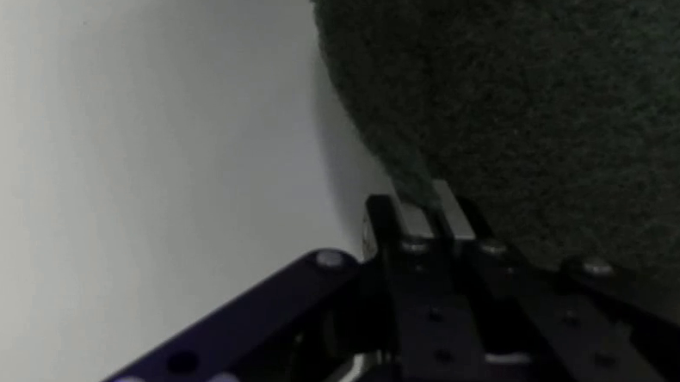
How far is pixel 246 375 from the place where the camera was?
0.314 feet

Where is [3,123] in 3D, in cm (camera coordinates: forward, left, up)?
(18.7, 11.3, 2.3)

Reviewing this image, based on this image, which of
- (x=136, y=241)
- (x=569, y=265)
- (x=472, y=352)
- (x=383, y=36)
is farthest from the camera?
(x=136, y=241)

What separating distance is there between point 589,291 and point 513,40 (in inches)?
3.06

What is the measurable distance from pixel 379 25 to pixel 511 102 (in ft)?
0.142

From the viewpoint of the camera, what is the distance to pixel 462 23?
16.9 centimetres

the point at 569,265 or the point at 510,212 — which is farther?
the point at 510,212

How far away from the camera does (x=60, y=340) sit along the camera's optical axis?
20.5 centimetres

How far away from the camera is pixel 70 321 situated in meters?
0.203

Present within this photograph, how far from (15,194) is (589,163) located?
0.182m

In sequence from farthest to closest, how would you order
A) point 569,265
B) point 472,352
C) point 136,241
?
point 136,241, point 569,265, point 472,352

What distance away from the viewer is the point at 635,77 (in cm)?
16.8

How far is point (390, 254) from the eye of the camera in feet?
0.417

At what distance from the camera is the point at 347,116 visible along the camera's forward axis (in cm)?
17.6

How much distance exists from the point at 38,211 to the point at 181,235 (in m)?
0.051

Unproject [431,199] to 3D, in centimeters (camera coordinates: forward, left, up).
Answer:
(15.7, -2.3, -0.2)

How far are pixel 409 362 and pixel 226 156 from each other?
113 millimetres

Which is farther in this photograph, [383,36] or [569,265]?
[383,36]

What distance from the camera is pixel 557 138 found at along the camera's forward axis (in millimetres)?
171

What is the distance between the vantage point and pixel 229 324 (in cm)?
10.2

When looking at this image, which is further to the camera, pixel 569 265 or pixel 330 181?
pixel 330 181

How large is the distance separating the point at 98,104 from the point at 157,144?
23 mm

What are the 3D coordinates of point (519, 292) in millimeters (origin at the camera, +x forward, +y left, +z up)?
(116, -33, -19)
